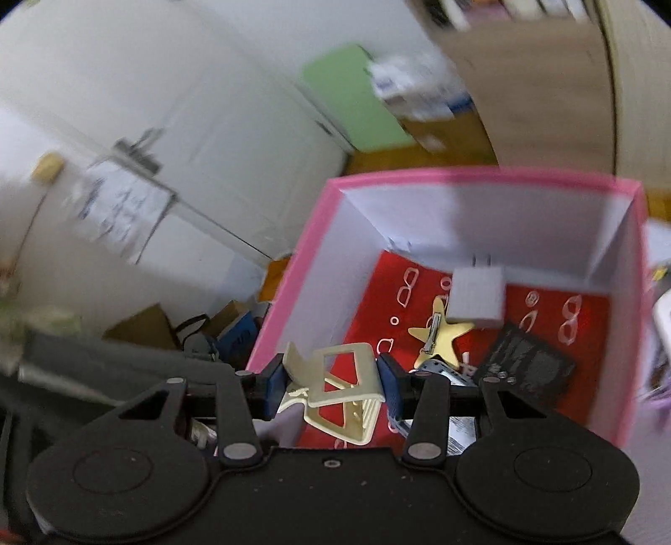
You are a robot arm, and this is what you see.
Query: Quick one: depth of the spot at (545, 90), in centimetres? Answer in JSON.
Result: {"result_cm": 57.1}
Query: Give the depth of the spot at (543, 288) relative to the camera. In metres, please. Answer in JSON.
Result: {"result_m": 0.185}
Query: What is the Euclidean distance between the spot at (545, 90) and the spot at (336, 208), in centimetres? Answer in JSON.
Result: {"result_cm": 83.3}
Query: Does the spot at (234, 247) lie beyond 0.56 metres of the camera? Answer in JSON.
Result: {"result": true}
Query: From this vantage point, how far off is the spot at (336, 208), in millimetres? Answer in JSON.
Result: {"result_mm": 223}
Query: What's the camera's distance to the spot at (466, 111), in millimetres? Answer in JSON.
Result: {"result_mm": 908}
